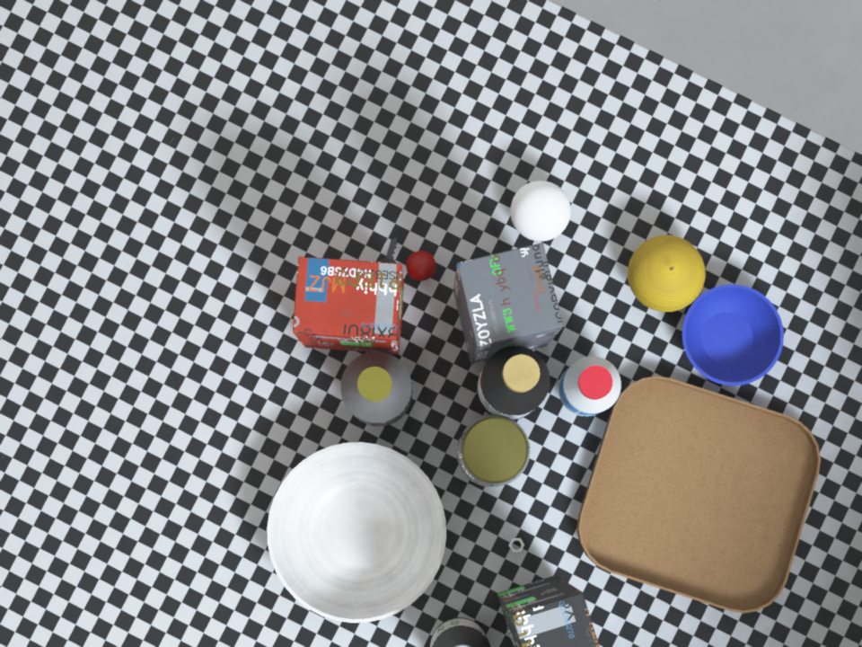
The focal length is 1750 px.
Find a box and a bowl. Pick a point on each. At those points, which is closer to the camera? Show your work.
Box: pixel (348, 305), depth ≈ 150.1 cm
Bowl: pixel (733, 334), depth ≈ 165.9 cm
Compare the depths: 150.1 < 165.9
Answer: box
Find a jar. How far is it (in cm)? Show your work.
Position in the image: (493, 450)
Opposite edges: (457, 450), (529, 450)
Size in the image = 529 - 457 = 72 px
Physical size ≈ 6.3 cm
Distance = focal length × physical size / size in the image = 1750 × 6.3 / 72 = 153.1 cm
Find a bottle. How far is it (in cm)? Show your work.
Position in the image: (589, 385)
Opposite edges: (567, 409), (612, 364)
Size in the image = √((612 - 567)² + (409 - 364)²) = 64 px
Physical size ≈ 5.9 cm
Distance = focal length × physical size / size in the image = 1750 × 5.9 / 64 = 161.3 cm
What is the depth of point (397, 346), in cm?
157.0
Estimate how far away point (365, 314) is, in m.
1.50
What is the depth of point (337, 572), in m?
1.63
